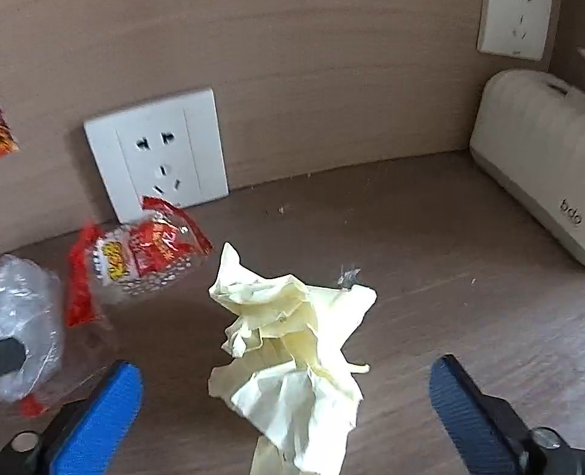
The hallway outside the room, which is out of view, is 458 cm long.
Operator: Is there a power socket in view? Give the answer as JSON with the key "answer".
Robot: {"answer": "yes"}
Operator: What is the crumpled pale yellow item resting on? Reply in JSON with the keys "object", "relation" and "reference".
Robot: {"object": "crumpled pale yellow item", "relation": "on", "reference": "brown wooden surface"}
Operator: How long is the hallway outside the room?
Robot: 458 cm
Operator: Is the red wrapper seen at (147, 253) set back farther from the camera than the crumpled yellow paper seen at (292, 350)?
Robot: Yep.
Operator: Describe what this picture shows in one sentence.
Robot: A gripper with blue-edged fingers is over a brown wooden surface holding a crumpled pale yellow piece of paper and some shiny wrappers, with a white socket panel on the wall behind.
